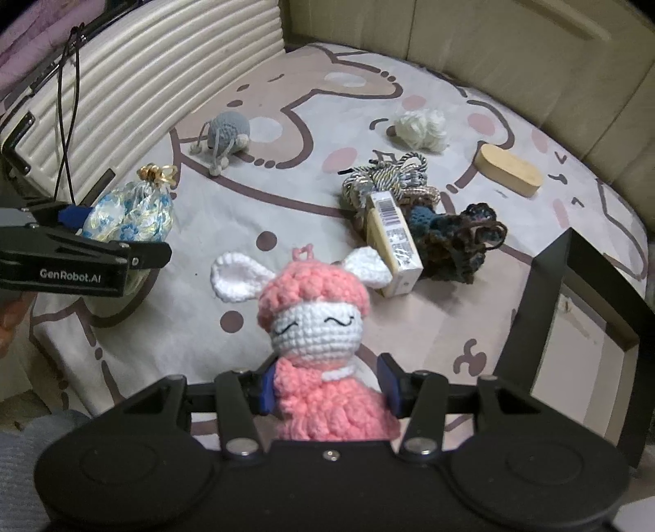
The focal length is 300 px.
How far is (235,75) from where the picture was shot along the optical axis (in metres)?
0.42

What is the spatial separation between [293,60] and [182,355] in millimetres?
502

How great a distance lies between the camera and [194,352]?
0.807ft

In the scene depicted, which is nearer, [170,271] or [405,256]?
[405,256]

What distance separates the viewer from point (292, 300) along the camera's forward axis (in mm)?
127

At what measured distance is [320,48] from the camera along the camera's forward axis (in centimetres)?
44.4

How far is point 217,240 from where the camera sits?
11.46 inches

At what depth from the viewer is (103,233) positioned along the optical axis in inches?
6.68

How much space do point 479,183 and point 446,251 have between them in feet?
0.51

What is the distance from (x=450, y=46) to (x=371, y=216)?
37.0 centimetres

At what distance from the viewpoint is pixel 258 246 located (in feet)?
0.94

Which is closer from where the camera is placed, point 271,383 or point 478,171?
point 271,383

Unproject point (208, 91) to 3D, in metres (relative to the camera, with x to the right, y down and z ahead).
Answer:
(-0.203, -0.315, 0.398)

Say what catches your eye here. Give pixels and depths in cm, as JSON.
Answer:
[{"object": "little grey yarn toy", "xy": [227, 131], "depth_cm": 30.1}, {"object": "small box", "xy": [395, 245], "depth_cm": 22.6}, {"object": "pink yarn doll", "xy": [324, 348], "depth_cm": 12.0}]

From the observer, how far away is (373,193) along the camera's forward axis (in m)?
0.24

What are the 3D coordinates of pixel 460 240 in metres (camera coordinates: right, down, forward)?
(0.098, -0.033, 0.217)

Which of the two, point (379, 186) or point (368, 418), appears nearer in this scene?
point (368, 418)

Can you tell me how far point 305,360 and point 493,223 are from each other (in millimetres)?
178
